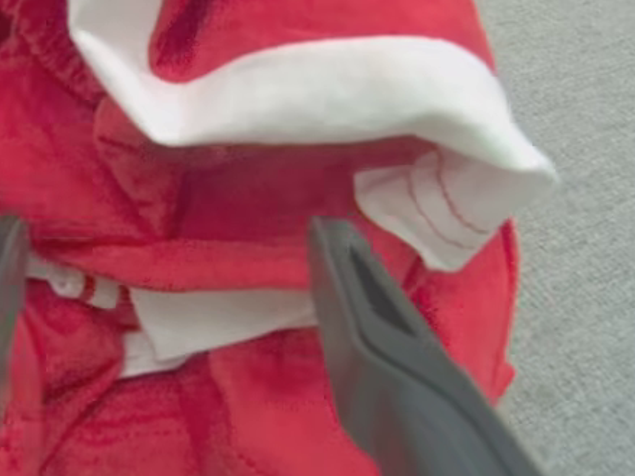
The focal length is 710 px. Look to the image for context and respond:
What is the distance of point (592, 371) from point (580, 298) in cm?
2.4

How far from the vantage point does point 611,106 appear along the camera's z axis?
0.302 meters

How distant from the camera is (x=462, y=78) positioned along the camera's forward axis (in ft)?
0.352

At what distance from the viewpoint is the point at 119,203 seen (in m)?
0.138

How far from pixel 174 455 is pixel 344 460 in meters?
0.040

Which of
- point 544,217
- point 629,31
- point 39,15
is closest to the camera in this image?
point 39,15

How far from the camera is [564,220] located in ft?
0.812

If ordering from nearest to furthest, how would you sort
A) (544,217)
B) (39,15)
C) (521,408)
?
(39,15) < (521,408) < (544,217)

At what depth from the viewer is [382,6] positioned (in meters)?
0.109

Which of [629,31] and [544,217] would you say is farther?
[629,31]

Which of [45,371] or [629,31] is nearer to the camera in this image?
[45,371]

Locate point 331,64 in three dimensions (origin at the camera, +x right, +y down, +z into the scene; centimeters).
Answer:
(0.2, -2.5, 10.6)

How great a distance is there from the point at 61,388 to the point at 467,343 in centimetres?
8.5

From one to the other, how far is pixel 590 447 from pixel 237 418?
0.306 ft

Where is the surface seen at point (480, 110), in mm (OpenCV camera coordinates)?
(22, -18, 108)

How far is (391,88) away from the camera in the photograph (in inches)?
4.14

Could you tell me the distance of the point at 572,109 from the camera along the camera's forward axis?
11.60 inches

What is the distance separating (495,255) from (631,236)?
120 millimetres

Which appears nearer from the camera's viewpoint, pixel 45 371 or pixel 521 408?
pixel 45 371

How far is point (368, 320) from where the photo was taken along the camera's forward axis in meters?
0.092

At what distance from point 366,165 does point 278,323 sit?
0.039 metres

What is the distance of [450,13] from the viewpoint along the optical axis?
4.36 inches

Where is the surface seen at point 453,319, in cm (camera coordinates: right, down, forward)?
(2.4, 1.5, 14.2)
